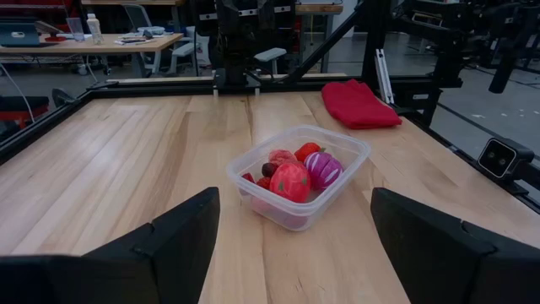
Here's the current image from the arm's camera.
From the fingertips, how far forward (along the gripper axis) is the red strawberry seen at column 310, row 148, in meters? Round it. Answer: 0.27m
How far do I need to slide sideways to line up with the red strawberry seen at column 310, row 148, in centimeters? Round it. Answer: right 4cm
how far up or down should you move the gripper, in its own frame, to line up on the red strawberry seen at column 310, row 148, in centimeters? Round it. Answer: down 7cm
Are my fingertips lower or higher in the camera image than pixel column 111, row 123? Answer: lower
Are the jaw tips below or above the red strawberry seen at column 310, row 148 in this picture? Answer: below
